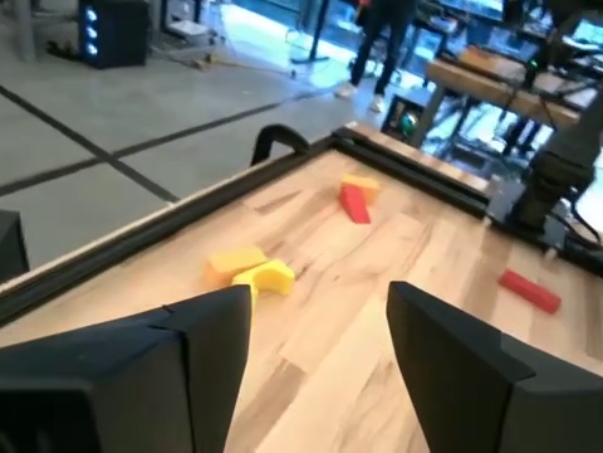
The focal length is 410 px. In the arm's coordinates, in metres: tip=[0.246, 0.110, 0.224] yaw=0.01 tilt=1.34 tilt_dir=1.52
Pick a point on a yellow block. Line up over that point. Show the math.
Yellow block: pixel (228, 263)
Going straight down, the gripper lands: below the image
Gap right in the image: about -0.018 m
Gap up in the image: about 0.256 m
Image right, in the arm's axes = (cos(yaw), sin(yaw)) = (cos(0.01), sin(0.01)) = (1.000, 0.010)
Image up, in the arm's axes = (-sin(yaw), cos(yaw)) = (-0.010, 1.000)
Move = gap right * image right + gap up * image up = -0.018 * (1.000, 0.010) + 0.256 * (-0.010, 1.000) = (-0.021, 0.256) m
Goal = tip + move = (0.246, 0.110) + (-0.021, 0.256) = (0.225, 0.366) m
Length of the move = sqrt((-0.021)^2 + 0.256^2) = 0.257 m
Lined up before moving (within 0.02 m)? 0.257 >= 0.02, so no
